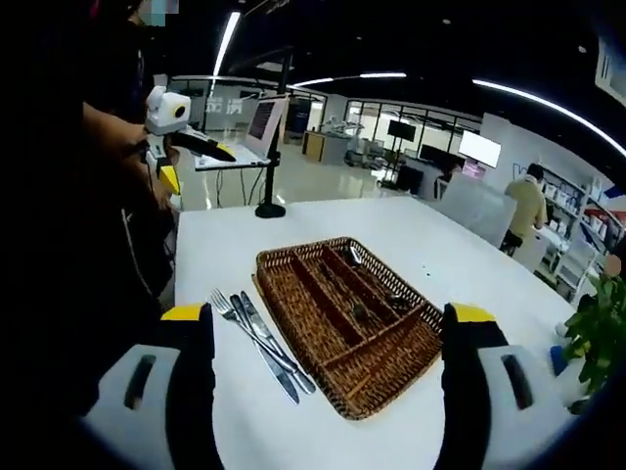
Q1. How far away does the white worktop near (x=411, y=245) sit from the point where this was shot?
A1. 65.4 cm.

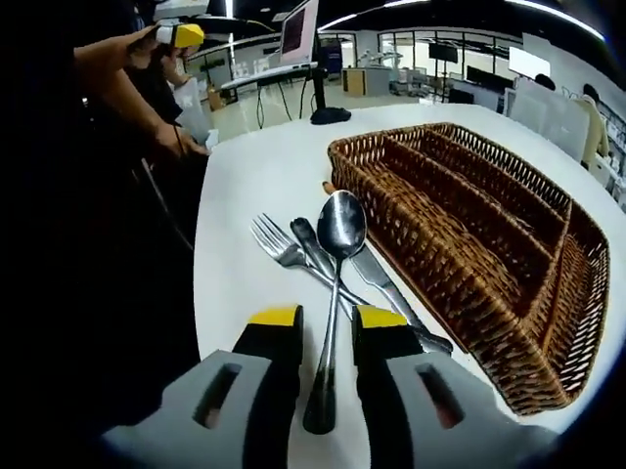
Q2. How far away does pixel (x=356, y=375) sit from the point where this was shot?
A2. 9.6 cm.

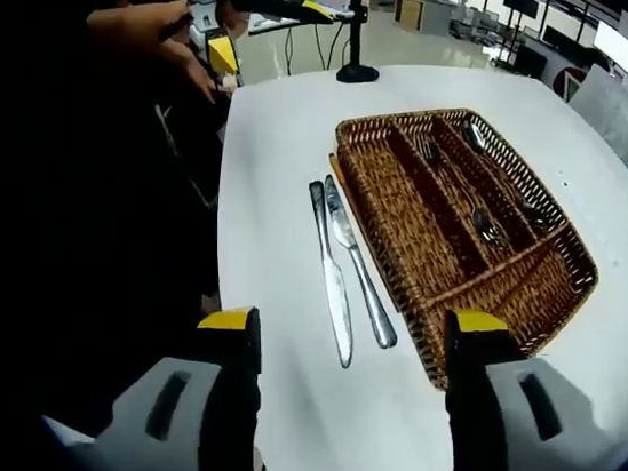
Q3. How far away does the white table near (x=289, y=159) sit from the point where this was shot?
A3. 35.0 cm.

